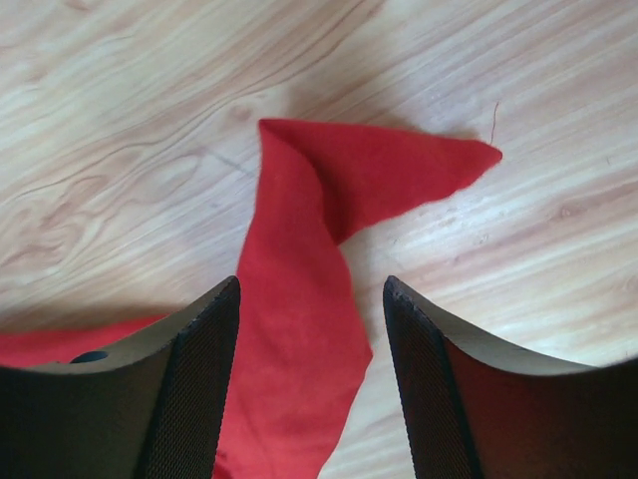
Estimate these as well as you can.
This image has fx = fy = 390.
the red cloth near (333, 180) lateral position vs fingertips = Right: 0.009 meters
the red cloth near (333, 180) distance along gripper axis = 0.047 meters
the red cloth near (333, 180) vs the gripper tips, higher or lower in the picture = Higher
